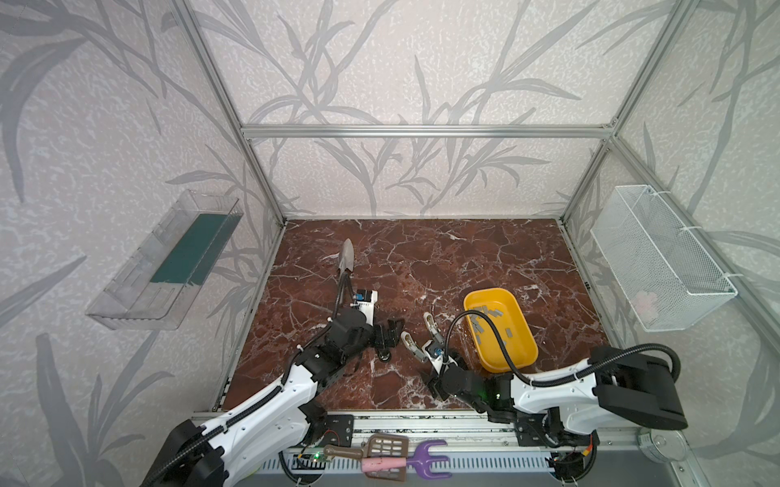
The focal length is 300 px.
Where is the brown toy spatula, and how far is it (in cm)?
(378, 445), 74.0 cm
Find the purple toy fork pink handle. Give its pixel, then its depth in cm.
(422, 460), 69.2 cm
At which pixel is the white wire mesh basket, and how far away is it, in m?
(676, 293), 0.620 m
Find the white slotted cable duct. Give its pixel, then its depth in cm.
(540, 462), 71.9 cm
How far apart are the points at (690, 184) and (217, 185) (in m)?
1.268
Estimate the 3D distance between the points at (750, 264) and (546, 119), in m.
0.621
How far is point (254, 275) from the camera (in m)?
1.092
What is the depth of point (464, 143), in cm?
103.1
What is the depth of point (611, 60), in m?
0.829
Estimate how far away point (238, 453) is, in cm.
45.8
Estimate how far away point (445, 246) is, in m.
1.146
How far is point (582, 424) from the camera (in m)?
0.599
